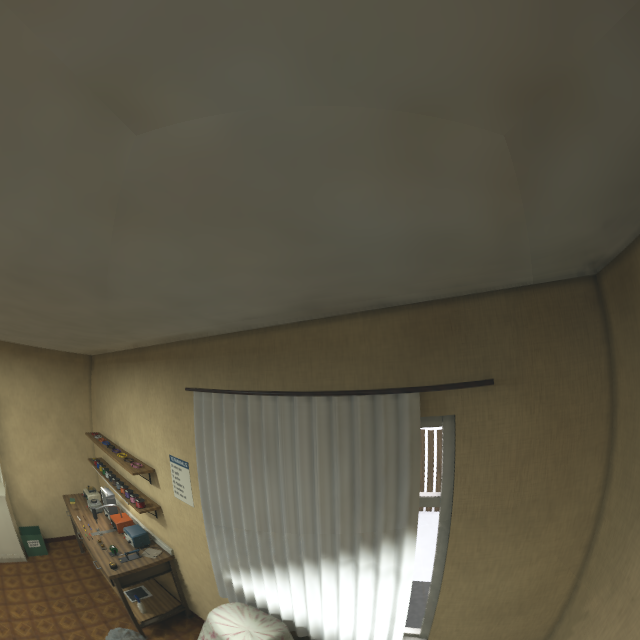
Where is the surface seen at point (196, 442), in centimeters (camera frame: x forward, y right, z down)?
(125.3, -65.9, 65.4)

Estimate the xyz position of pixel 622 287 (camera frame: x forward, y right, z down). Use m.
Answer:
(0.441, 0.896, -0.096)

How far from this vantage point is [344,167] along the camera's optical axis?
0.302 m

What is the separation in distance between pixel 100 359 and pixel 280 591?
9.872ft

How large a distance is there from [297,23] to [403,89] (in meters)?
0.116

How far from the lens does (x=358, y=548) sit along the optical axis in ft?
2.501

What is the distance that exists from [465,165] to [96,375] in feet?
12.372

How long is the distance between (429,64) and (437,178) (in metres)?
0.176

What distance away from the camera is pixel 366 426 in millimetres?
869

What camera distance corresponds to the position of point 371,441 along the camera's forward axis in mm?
862

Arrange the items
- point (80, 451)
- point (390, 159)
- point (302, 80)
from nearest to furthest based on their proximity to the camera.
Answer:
point (302, 80)
point (390, 159)
point (80, 451)

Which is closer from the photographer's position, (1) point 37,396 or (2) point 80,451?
(1) point 37,396

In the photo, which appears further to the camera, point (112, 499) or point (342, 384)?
point (112, 499)

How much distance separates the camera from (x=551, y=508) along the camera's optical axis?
52.9 cm

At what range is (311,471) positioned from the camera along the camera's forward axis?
947mm

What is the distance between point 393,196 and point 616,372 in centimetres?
93.8

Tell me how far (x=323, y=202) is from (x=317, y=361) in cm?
78.1

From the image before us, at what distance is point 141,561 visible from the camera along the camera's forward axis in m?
1.155

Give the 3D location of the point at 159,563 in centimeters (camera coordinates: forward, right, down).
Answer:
(122.9, -123.3, 187.1)

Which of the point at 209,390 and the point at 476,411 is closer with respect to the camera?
the point at 476,411

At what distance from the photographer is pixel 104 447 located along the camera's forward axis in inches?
71.04

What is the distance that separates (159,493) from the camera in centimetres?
152.3

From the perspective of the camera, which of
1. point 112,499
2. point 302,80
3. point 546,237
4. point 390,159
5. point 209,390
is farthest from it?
point 112,499
